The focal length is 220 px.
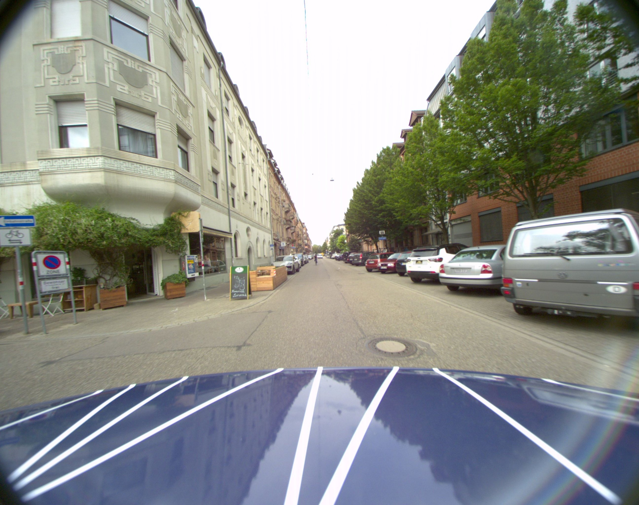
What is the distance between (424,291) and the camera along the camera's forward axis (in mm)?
8624

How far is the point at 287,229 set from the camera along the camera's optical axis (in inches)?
1892

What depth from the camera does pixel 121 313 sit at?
7.78 metres

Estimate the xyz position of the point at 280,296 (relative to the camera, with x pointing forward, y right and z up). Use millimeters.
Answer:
(9401, -1676, -1711)

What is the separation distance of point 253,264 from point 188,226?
12364 millimetres

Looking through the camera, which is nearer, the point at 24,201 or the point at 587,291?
the point at 587,291

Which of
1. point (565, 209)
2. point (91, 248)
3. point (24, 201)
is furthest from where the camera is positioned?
point (565, 209)

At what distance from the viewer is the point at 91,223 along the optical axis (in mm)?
7290

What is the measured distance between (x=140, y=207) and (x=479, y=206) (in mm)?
22670

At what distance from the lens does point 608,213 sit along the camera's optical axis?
34.9ft

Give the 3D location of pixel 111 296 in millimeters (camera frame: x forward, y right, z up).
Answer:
(7808, -7282, -1437)

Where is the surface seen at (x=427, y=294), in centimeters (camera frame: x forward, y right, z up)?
(821, 391, -144)

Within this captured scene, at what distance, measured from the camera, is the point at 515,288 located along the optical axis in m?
4.14

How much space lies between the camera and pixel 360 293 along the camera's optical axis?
9140 millimetres

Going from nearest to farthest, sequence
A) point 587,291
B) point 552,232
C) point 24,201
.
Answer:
point 587,291
point 552,232
point 24,201

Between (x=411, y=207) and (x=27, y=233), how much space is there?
60.4ft

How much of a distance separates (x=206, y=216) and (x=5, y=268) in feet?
23.8

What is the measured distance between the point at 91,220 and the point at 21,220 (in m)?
1.58

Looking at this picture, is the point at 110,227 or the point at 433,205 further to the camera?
the point at 433,205

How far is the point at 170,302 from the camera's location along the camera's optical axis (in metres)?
9.05

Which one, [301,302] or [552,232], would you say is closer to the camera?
[552,232]

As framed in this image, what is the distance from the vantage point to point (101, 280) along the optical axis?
8.13m

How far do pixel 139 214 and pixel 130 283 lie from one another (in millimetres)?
2627
